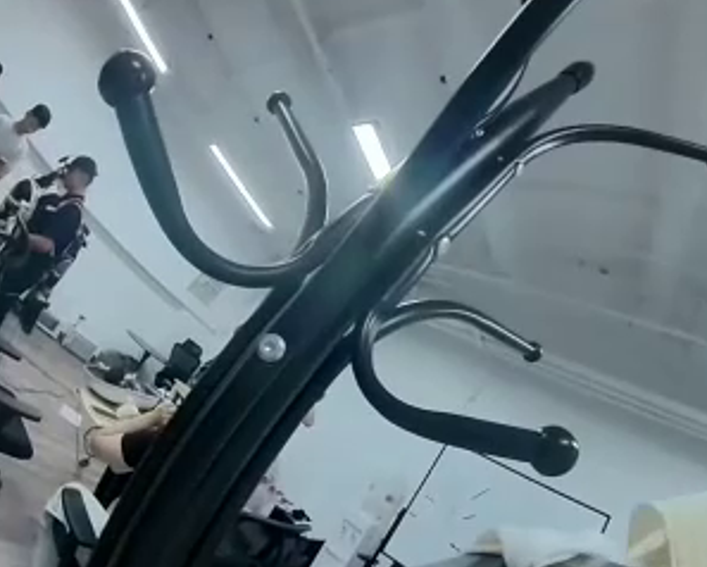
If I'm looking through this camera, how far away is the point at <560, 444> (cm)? 11.4 centimetres, roughly.
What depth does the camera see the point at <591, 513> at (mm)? It's about 1437 millimetres away.
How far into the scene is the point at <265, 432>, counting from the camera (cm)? Looks like 16.4 centimetres.
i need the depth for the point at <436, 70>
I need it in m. It's about 2.625 metres away.
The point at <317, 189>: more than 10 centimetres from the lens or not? yep
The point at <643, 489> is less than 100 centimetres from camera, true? nope
